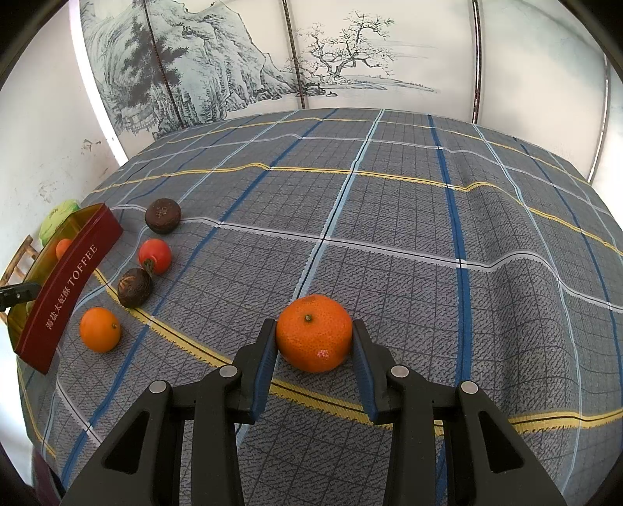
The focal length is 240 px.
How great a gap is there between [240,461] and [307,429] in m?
0.04

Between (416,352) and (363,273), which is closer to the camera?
(416,352)

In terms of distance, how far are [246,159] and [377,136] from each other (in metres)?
0.20

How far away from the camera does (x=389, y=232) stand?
17.8cm

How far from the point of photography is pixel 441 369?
0.11 m

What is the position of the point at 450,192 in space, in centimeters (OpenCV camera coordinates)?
(13.9, -7.3, 20.6)

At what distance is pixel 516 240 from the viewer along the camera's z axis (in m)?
0.13

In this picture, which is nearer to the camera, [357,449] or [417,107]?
[357,449]

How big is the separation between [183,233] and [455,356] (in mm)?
248

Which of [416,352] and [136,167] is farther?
[136,167]

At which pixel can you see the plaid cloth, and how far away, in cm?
(389,218), 18.9 cm

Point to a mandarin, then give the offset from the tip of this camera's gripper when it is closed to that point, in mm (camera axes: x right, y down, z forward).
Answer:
(313,332), offset (-1, -6, -26)

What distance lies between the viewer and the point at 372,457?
0.271 ft

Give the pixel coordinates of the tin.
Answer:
[66,290]

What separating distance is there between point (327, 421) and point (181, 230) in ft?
0.71

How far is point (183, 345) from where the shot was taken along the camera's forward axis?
0.14 m

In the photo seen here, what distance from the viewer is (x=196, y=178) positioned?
305 mm

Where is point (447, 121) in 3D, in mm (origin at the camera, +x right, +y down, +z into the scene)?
(280, -296, 374)

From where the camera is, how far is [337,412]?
102 mm

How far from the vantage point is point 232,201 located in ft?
0.78
